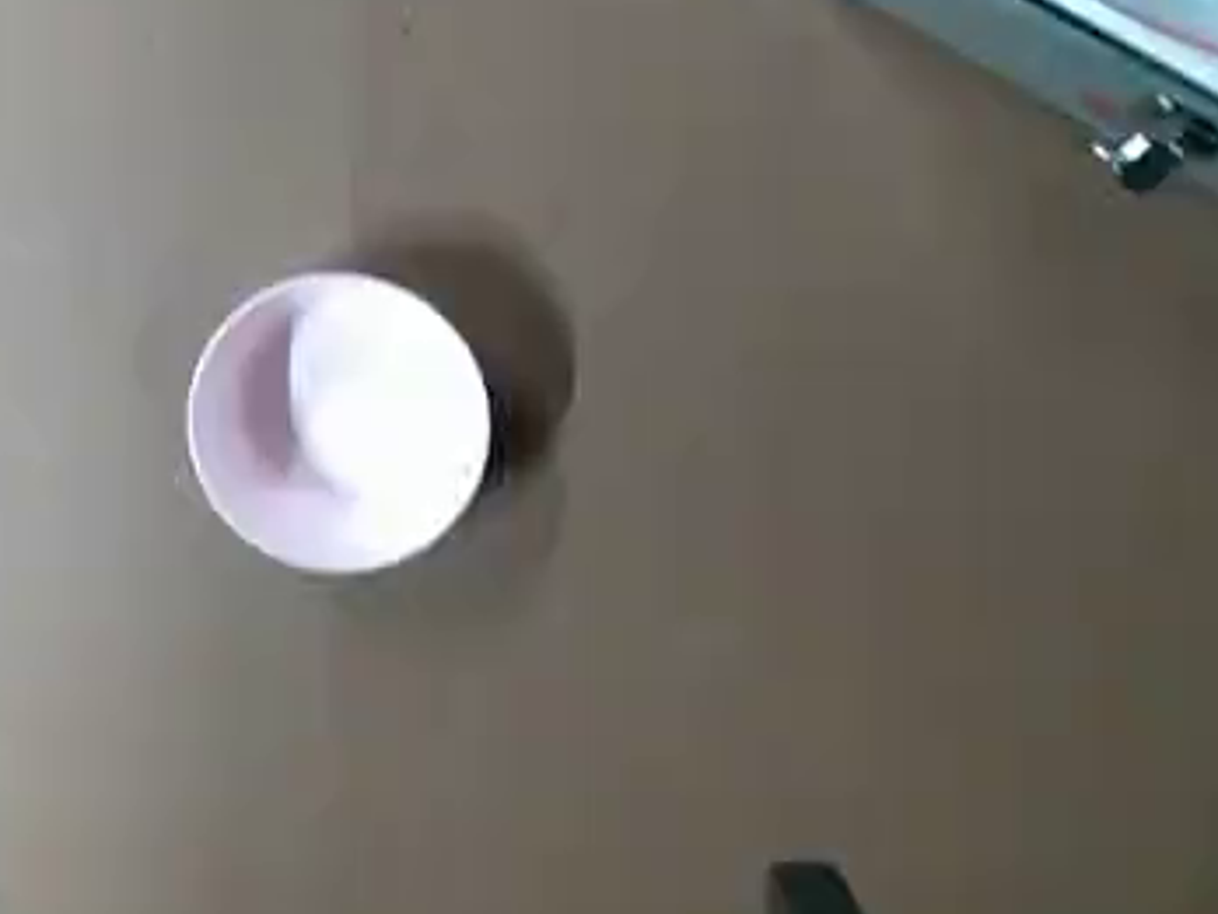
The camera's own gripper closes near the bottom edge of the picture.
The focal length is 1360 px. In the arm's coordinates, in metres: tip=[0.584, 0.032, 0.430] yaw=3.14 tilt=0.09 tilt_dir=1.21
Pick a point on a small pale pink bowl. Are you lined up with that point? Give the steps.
Small pale pink bowl: at (320, 523)
Where the gripper would land: (472, 345)
Error right in the picture ~ -0.065 m
Error up in the picture ~ -0.077 m
Picture right, in the arm's axes = (cos(yaw), sin(yaw)) = (cos(3.14), sin(3.14)) = (-1.000, 0.002)
Picture up, in the arm's axes = (-sin(yaw), cos(yaw)) = (-0.002, -1.000)
Move = error right * picture right + error up * picture up = -0.065 * (-1.000, 0.002) + (-0.077) * (-0.002, -1.000) = (0.065, 0.077) m
Target = tip + move = (0.584, 0.032) + (0.065, 0.077) = (0.649, 0.109) m
Length of the move = sqrt(0.065**2 + 0.077**2) = 0.101 m
Lined up (within 0.02 m)? 0.101 >= 0.02, so no
